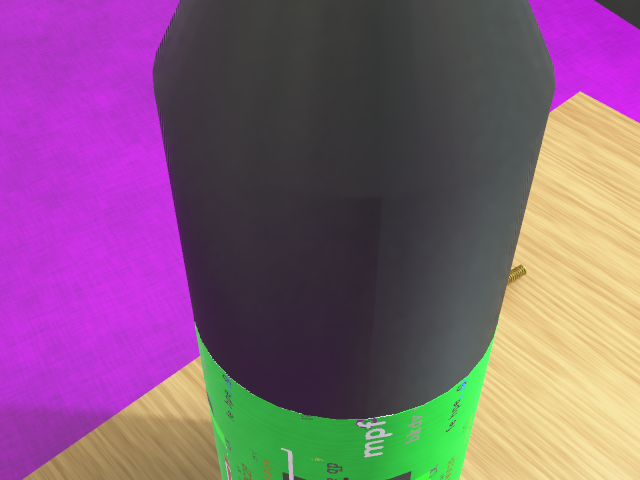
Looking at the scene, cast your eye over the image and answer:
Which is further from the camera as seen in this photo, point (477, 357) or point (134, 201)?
point (134, 201)

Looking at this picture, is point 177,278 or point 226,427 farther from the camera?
point 177,278

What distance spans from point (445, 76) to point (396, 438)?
0.11 meters

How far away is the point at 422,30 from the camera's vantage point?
0.491 feet

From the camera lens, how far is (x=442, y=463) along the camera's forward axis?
0.827 ft

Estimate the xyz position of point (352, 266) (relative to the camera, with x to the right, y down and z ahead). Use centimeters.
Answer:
(0.7, 0.5, 17.2)

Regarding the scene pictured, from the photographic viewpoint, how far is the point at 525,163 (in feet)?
0.57

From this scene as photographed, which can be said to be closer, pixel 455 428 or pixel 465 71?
pixel 465 71

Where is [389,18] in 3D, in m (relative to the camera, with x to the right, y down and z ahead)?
(0.012, -0.039, 0.148)

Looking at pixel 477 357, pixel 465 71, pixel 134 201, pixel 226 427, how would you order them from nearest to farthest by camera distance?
pixel 465 71 < pixel 477 357 < pixel 226 427 < pixel 134 201

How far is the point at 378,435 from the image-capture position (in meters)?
0.22

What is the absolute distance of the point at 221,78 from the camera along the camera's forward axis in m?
0.16

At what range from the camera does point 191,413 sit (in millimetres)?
394

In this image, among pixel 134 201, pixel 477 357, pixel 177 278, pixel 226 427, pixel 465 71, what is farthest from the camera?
pixel 134 201

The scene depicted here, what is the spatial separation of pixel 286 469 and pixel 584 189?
32.0 cm

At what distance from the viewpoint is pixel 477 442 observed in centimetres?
38.3

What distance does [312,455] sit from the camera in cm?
22.9

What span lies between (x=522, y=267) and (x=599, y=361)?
0.06m

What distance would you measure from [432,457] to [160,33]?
1.478ft

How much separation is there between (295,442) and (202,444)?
0.17 metres

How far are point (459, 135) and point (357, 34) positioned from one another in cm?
2.7

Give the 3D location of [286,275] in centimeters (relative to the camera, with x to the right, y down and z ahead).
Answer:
(-0.7, 0.7, 17.7)

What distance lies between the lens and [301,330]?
19.0 centimetres
